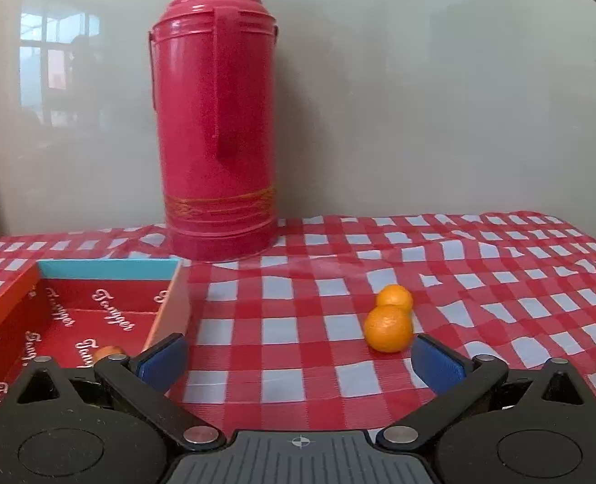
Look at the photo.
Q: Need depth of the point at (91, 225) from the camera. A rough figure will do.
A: roughly 51 centimetres
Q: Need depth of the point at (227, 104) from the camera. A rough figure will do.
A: roughly 30 centimetres
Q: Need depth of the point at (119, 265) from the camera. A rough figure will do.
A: roughly 27 centimetres
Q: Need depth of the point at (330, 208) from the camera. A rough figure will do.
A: roughly 53 centimetres
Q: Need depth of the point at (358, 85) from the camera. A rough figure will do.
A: roughly 46 centimetres
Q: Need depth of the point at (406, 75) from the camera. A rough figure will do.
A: roughly 46 centimetres
